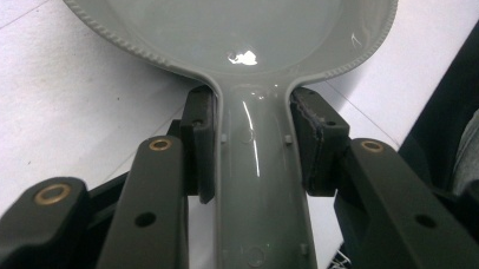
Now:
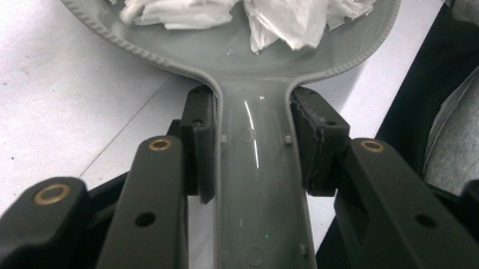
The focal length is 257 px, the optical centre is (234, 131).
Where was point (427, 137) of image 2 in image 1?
[458, 141]
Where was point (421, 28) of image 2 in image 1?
[461, 34]
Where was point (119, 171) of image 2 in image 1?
hidden
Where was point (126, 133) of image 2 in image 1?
hidden
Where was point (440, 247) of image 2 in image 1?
on the gripper
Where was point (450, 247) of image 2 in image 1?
on the gripper
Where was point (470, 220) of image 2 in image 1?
on the gripper
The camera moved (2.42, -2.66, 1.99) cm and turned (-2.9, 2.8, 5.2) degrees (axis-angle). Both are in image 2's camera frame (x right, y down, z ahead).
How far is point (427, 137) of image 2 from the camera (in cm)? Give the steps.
In image 1: (458, 141)
Lens distortion: small
Without the rotation = (458, 141) rotated by (2.9, -2.8, -5.2) degrees = (436, 109)
Disparity in y = 109 − 137 = -28 px
Pixels from centre = 109 − 131 = -22 px
Depth = (focal length × move down − pixels from centre × move ahead) / disparity = (257 × (-2.66) − (-22) × 1.99) / (-28) = (-683.62 − (-43.78)) / (-28) = -639.84 / (-28) = 22.9 cm
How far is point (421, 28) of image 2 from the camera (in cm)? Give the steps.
In image 1: (461, 34)
Lens distortion: small
Without the rotation = (461, 34) rotated by (2.9, -2.8, -5.2) degrees = (434, 4)
Disparity in y = 4 − 28 = -24 px
Pixels from centre = 4 − 131 = -127 px
Depth = (focal length × move down − pixels from centre × move ahead) / disparity = (257 × (-2.66) − (-127) × 1.99) / (-24) = (-683.62 − (-252.73)) / (-24) = -430.89 / (-24) = 18.0 cm
